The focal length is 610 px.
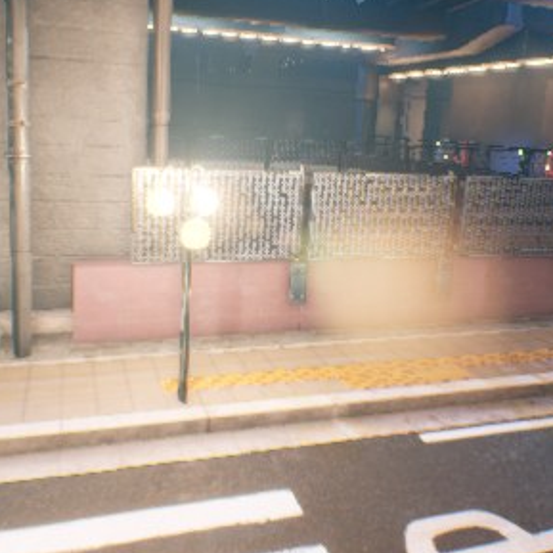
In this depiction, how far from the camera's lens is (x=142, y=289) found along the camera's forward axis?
25.6ft

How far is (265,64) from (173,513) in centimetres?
4960

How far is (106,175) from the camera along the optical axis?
8711mm

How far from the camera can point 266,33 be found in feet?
113

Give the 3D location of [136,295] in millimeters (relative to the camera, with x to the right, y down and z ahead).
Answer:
(-1778, 213, 7785)

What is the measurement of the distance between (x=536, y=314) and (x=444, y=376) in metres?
3.36

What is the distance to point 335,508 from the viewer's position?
17.1 feet

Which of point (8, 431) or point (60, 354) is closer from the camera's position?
point (8, 431)

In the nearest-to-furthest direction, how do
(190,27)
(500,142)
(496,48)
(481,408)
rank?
1. (481,408)
2. (496,48)
3. (190,27)
4. (500,142)

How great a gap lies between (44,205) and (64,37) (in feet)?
7.64

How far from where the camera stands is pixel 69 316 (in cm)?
807

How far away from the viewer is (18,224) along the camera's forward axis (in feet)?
22.4

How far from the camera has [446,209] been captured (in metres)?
8.72

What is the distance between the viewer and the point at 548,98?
34248 millimetres

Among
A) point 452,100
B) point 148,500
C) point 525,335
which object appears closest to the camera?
point 148,500

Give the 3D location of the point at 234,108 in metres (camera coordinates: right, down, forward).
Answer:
(-3.72, -14.88, 52.50)

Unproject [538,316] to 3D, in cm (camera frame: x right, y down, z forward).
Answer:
(419, 60, 992)

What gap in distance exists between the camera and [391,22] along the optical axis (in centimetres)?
3109

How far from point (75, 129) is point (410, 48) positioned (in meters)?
31.3

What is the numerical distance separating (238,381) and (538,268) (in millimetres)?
5507

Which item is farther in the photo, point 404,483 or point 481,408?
point 481,408

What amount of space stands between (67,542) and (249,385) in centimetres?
270

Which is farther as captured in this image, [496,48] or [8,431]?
[496,48]
